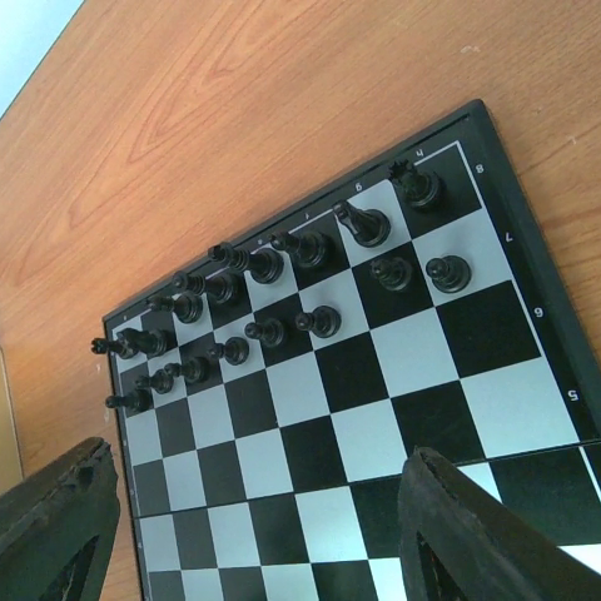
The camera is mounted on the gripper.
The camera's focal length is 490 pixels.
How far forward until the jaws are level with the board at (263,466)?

11.6 centimeters.

